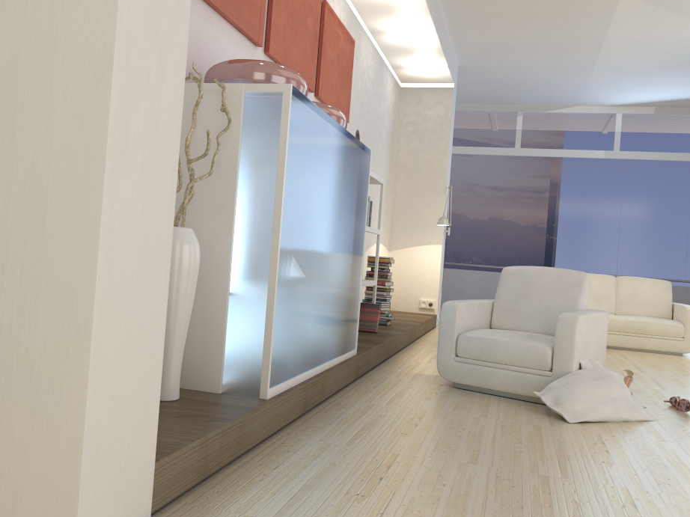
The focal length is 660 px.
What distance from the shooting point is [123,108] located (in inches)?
65.8

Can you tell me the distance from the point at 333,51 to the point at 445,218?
3065 mm

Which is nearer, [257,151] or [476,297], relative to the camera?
[257,151]

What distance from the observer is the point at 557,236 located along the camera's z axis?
429 inches

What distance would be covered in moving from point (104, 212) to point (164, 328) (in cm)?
46

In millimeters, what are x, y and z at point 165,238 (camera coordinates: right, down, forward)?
(-521, -59, 1918)

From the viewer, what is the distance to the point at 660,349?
756 centimetres

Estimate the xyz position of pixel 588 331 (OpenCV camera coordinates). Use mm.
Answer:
(1542, 464, 4215)

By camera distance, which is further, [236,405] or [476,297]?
[476,297]

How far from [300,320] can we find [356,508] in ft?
4.13

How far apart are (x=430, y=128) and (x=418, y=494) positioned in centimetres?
704

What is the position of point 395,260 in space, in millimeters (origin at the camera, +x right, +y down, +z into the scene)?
(679, 30, 8919)

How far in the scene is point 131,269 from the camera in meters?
1.76

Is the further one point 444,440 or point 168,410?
point 444,440

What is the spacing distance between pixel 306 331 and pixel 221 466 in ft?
3.53

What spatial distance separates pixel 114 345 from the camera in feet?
5.62

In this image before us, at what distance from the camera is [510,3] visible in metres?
6.87

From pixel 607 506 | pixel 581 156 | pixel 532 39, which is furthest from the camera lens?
pixel 581 156

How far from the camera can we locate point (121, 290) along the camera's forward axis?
67.9 inches

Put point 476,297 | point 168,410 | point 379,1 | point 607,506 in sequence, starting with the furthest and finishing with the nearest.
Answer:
point 476,297 > point 379,1 > point 168,410 > point 607,506

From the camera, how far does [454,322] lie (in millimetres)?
4451

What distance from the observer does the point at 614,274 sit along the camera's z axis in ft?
35.0

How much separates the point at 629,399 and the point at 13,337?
11.3 feet
